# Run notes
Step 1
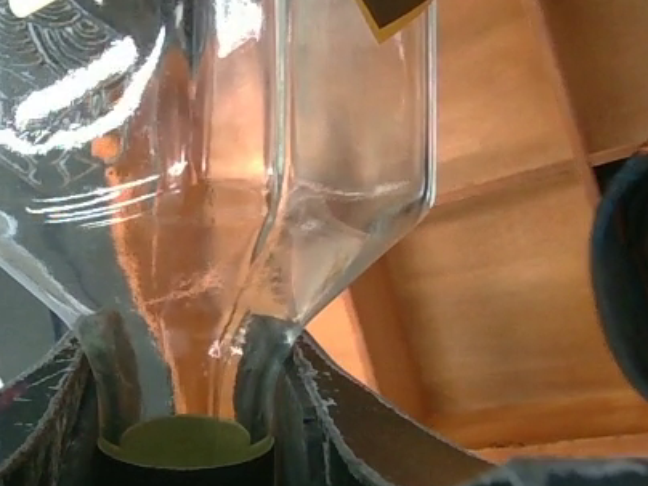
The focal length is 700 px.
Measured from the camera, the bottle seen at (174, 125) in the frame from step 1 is 86 mm away.
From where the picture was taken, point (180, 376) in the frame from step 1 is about 96 mm away.
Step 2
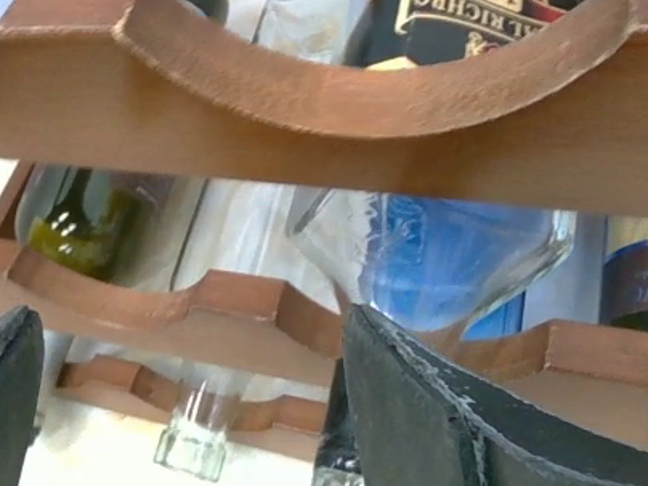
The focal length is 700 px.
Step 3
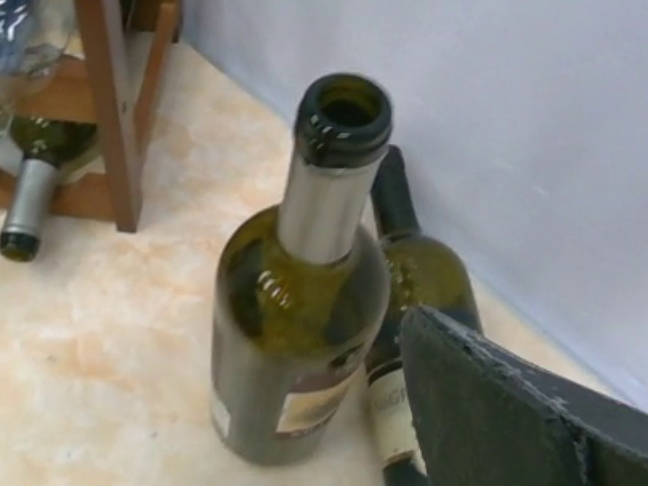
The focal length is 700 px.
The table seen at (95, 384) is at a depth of 443 mm.
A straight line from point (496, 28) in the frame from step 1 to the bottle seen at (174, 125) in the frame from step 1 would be 205 mm long.
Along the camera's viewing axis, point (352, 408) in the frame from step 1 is 91 mm out.
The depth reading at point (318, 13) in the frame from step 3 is 511 mm.
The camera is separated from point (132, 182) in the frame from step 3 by 462 mm.
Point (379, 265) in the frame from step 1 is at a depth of 281 mm.
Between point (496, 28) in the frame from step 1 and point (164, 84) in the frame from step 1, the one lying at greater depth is point (496, 28) in the frame from step 1.
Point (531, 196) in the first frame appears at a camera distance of 267 mm.
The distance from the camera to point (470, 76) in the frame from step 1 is 269 mm.
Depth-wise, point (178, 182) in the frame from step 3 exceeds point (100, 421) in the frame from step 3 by 104 mm.
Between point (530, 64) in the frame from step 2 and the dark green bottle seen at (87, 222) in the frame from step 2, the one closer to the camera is point (530, 64) in the frame from step 2.
